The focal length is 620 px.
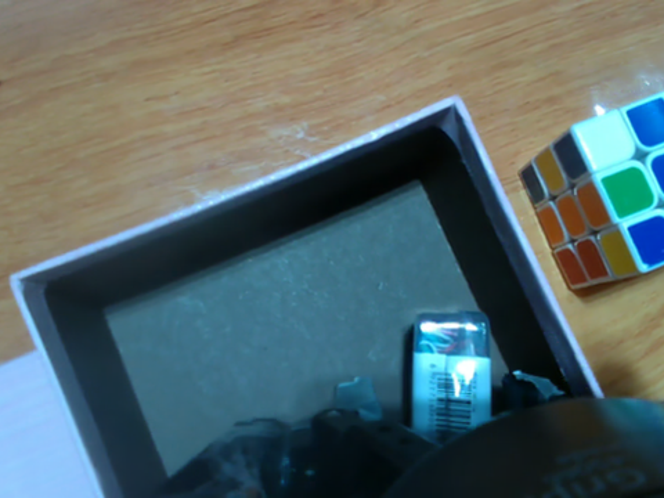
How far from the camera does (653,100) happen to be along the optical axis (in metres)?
0.217

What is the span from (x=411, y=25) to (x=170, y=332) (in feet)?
0.549

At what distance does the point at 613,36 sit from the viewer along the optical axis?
0.922 feet

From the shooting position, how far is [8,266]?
0.253 metres

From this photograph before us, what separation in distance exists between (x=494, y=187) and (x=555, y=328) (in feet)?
0.154

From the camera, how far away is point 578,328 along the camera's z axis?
0.856 ft

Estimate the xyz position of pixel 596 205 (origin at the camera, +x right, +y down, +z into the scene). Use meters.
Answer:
(0.091, -0.015, 0.216)

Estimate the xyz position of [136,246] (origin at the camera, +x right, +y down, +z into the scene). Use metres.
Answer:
(-0.061, -0.001, 0.195)

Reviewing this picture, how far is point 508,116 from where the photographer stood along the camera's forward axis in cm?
27.3

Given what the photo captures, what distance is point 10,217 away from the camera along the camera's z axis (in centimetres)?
25.6

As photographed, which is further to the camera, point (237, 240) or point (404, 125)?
point (237, 240)

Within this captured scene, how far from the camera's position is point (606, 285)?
264mm

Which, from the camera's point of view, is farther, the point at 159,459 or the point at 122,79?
the point at 122,79

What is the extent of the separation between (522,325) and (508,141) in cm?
9.0

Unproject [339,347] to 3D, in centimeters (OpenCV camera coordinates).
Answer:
(0.3, 4.0, 25.3)

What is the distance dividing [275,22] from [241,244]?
0.100m

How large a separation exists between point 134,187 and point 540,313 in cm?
16.7

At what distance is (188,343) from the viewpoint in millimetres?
250

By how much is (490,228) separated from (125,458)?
0.468ft

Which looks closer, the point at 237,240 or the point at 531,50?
the point at 237,240

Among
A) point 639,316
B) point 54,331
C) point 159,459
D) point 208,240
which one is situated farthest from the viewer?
point 639,316

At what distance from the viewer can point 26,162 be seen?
0.260 meters

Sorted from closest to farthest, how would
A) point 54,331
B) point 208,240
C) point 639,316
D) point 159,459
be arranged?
point 54,331
point 208,240
point 159,459
point 639,316
